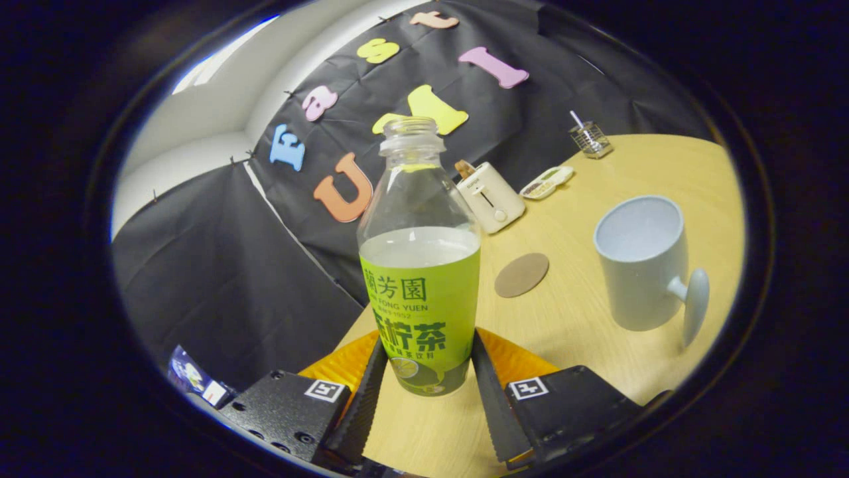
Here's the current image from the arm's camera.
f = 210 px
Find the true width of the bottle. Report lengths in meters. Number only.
0.055
